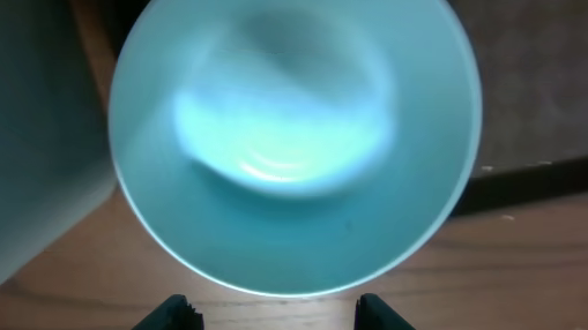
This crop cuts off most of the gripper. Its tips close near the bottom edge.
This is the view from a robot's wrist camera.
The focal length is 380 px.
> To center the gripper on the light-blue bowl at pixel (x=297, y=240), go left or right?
I'd say right.
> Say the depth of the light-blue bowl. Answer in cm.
Looks like 16.6 cm.
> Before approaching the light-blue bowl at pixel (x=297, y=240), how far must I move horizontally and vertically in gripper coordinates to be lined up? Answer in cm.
You'd move 1.4 cm to the right and 2.4 cm down.
